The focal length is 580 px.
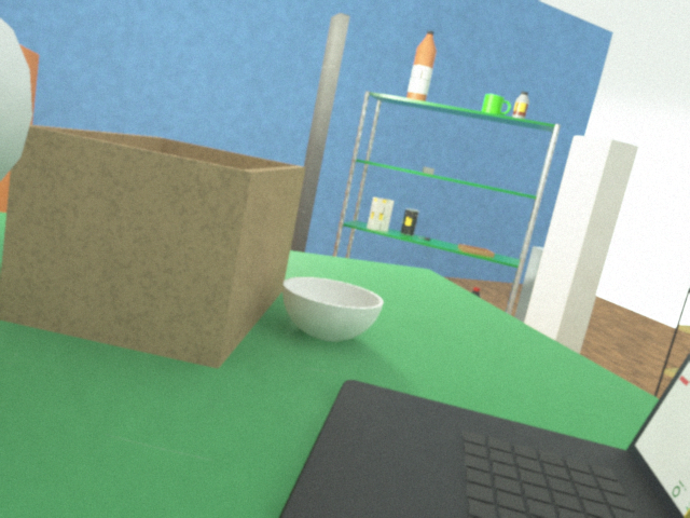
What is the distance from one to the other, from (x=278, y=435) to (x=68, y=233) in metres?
0.249

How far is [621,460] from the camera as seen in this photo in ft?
1.484

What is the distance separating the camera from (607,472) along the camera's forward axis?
1.395 feet

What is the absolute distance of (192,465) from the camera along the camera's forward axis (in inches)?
13.86

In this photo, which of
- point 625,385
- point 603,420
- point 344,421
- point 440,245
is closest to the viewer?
point 344,421

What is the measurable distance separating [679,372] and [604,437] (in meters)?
0.101

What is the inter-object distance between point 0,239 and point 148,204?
0.408 metres

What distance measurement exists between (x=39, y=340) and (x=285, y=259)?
1.084ft

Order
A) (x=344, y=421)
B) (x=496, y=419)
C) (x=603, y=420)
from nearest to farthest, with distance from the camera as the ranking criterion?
(x=344, y=421), (x=496, y=419), (x=603, y=420)

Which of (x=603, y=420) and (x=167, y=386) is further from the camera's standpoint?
(x=603, y=420)

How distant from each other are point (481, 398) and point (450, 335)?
0.643ft

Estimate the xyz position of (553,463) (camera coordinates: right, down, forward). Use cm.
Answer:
(15.1, 14.8, 42.2)

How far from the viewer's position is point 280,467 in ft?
1.210

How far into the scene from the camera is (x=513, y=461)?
0.415m

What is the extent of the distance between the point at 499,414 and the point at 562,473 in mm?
115

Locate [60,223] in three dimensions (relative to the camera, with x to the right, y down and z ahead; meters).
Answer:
(-0.239, -0.029, 0.488)

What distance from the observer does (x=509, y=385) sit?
1.979 feet

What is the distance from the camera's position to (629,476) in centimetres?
42.8

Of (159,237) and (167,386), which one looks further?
(159,237)

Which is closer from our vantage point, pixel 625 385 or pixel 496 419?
pixel 496 419

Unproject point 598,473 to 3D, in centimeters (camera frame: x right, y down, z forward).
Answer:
(18.4, 15.5, 42.1)

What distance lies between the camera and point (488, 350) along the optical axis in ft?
2.342

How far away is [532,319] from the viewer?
85.87 inches
